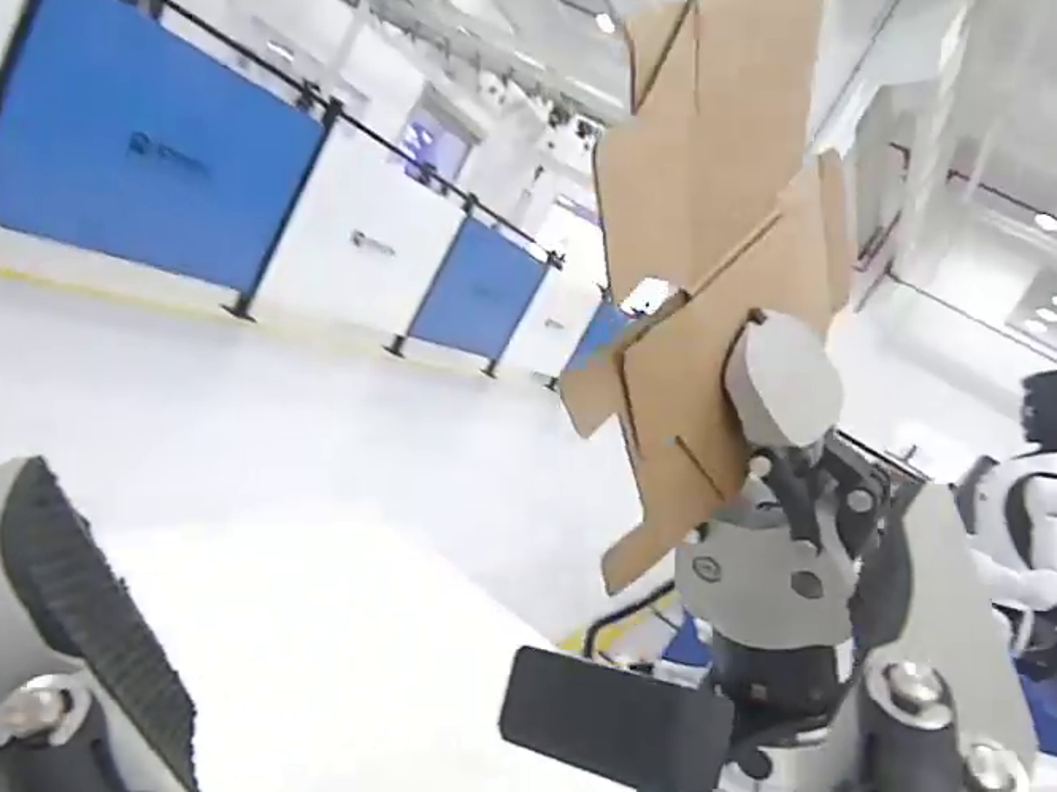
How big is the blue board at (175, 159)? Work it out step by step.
Physical size ≈ 118.8 cm
Opposite edges: (7, 89), (288, 207)
Size in the image = √((288 − 7)² + (207 − 89)²) = 305 px
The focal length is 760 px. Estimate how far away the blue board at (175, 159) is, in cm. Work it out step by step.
Distance from the camera = focal length × physical size ÷ size in the image = 760 × 118.8 ÷ 305 = 296.0 cm
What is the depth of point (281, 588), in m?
0.57
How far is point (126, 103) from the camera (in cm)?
276.2
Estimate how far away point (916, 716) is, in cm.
8.2
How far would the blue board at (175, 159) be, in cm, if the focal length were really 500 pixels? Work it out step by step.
Distance from the camera = focal length × physical size ÷ size in the image = 500 × 118.8 ÷ 305 = 194.8 cm
